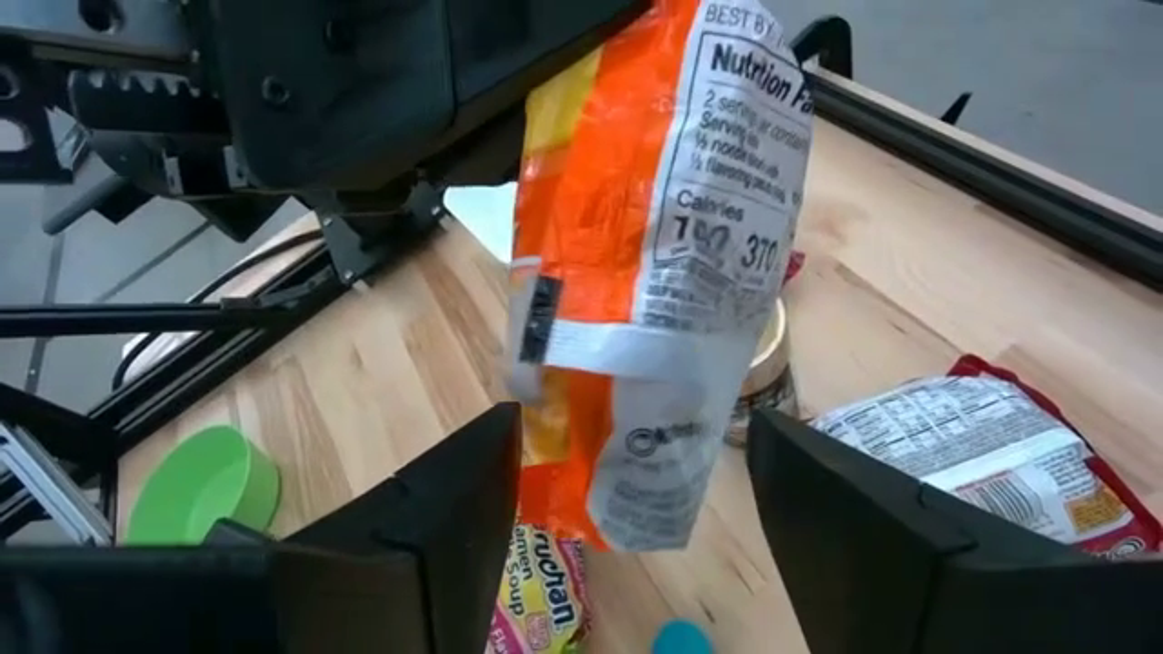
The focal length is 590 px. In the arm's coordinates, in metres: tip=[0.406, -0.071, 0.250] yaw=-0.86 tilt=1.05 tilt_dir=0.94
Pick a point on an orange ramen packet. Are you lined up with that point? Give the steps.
Orange ramen packet: pixel (647, 273)
Spot straight below the gripper: (640, 431)
Error right in the picture ~ 0.010 m
Error up in the picture ~ 0.012 m
Picture right, in the arm's axes = (cos(yaw), sin(yaw)) = (cos(-0.86), sin(-0.86)) = (0.652, -0.758)
Picture up, in the arm's axes = (-sin(yaw), cos(yaw)) = (0.758, 0.652)
Move = error right * picture right + error up * picture up = 0.010 * (0.652, -0.758) + 0.012 * (0.758, 0.652) = (0.016, 0.000) m
New position = tip + move = (0.406, -0.071) + (0.016, 0.000) = (0.422, -0.071) m
Length of the move = sqrt(0.016**2 + 0.000**2) = 0.016 m
Lined up (within 0.02 m)? 0.016 < 0.02, so yes
